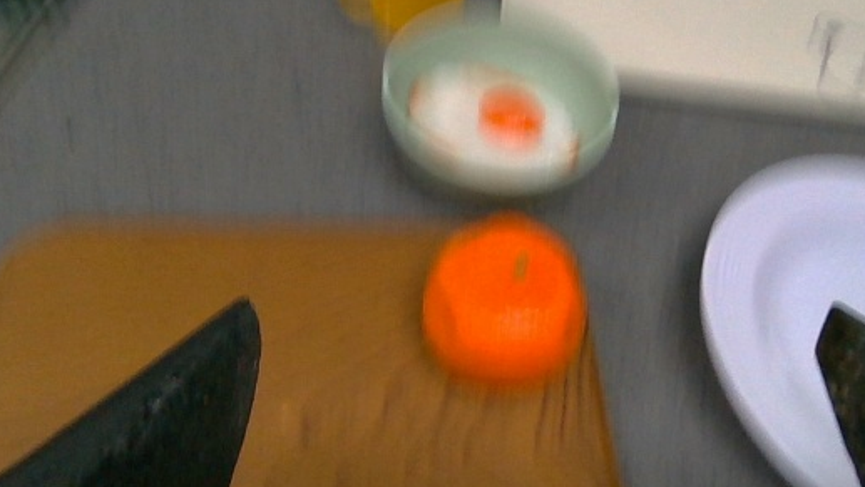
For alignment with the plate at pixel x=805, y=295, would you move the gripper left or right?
Right
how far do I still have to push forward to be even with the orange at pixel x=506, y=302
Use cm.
About 14.7 cm
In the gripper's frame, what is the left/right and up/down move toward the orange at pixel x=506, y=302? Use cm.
0.5 cm to the right; 11.1 cm down
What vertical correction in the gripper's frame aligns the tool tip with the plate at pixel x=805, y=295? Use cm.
16.6 cm down
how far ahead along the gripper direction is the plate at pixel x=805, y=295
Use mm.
About 222 mm
